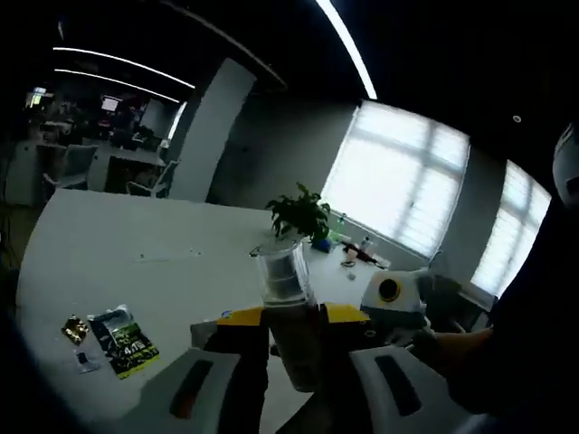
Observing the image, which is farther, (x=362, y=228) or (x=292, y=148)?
(x=292, y=148)

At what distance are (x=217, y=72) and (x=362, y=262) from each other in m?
3.124

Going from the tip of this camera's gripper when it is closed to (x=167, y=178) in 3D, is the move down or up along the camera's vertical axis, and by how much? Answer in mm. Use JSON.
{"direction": "up", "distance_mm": 475}

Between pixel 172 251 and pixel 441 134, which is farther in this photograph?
pixel 441 134

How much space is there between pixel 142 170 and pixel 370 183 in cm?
374.7

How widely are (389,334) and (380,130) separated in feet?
9.130

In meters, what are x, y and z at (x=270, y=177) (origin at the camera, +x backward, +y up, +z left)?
(-3.214, 0.667, 0.381)

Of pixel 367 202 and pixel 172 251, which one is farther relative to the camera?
pixel 367 202

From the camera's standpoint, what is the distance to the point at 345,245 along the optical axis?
1.698m

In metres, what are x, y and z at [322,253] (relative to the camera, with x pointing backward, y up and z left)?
(-1.241, -0.244, -0.193)

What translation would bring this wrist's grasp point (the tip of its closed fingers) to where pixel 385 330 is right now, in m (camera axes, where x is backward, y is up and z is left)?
(-0.042, -0.076, -0.105)

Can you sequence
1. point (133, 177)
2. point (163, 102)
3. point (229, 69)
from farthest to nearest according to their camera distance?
point (163, 102), point (133, 177), point (229, 69)

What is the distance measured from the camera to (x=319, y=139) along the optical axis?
279.0cm

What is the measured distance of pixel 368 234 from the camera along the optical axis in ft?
7.695

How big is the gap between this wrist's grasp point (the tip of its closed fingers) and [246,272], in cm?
60.6

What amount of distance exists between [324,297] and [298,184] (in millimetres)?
714

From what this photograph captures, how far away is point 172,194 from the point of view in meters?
2.589

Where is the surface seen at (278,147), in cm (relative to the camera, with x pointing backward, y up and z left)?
(-317.3, 119.6, 26.2)

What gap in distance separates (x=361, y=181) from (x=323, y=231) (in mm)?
1596

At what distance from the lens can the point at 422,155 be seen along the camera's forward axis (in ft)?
6.558

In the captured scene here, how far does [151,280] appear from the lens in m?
0.407

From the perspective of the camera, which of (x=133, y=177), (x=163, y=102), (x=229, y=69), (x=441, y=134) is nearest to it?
(x=441, y=134)

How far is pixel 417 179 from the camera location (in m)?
2.052

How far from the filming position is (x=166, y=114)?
466.6cm

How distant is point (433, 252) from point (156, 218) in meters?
2.699

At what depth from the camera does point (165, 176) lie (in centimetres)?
162.6

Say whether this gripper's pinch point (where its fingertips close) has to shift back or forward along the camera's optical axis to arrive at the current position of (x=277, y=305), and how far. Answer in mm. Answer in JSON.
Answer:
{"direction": "back", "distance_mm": 29}
